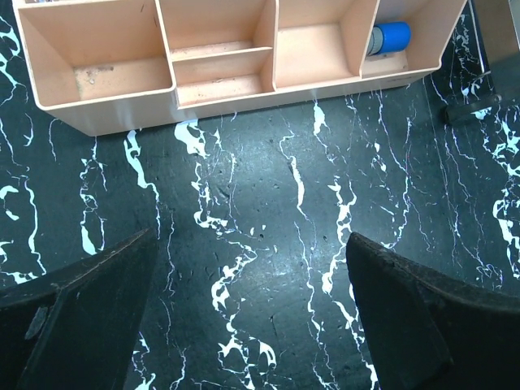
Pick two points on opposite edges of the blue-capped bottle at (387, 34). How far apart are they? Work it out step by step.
True span ≈ 2.7 cm
Endpoints: (387, 23), (389, 53)
Apparent span = √((389 - 387)² + (53 - 23)²) = 30 px
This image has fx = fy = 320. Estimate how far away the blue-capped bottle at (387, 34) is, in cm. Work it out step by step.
Depth = focal length × true span / apparent span = 320 × 2.7 / 30 = 28.8 cm
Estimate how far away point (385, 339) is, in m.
0.103
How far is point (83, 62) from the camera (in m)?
0.266
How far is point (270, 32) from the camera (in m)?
0.240
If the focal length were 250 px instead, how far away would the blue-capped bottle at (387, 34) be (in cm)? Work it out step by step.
Depth = focal length × true span / apparent span = 250 × 2.7 / 30 = 22.5 cm
